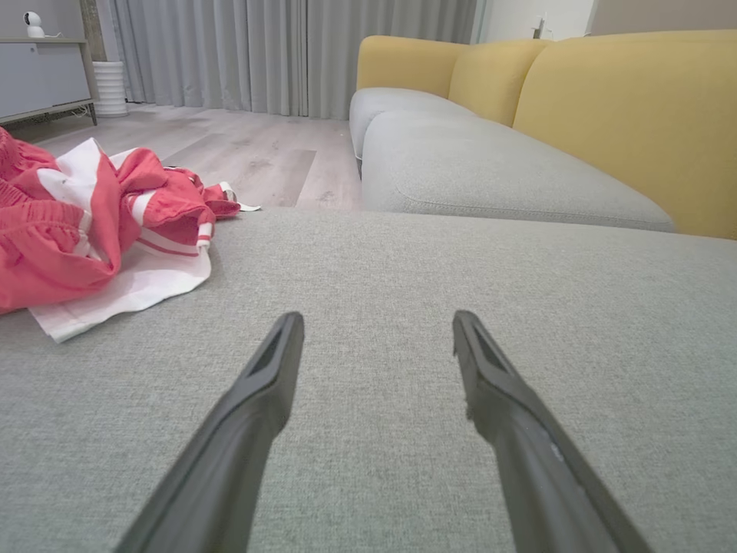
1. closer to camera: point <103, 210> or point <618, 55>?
point <103, 210>
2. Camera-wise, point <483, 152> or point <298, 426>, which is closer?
point <298, 426>
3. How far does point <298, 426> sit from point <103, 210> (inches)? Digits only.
7.4
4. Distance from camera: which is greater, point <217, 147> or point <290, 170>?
point <217, 147>
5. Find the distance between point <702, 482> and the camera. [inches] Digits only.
6.4
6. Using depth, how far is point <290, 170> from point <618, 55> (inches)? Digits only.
55.1
